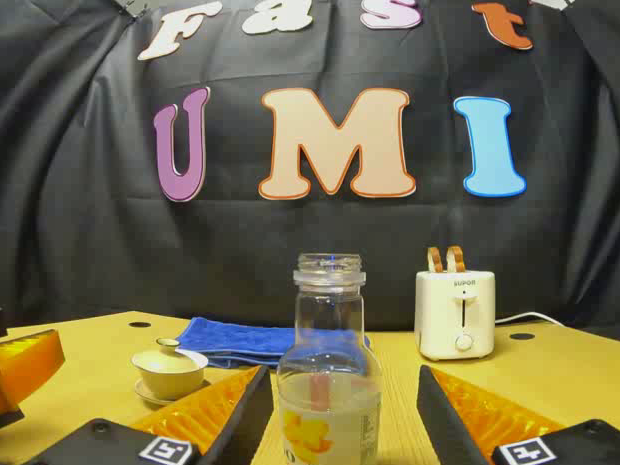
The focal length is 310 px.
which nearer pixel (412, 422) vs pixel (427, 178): pixel (412, 422)
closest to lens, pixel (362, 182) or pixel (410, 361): pixel (410, 361)
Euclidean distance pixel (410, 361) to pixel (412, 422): 231 millimetres
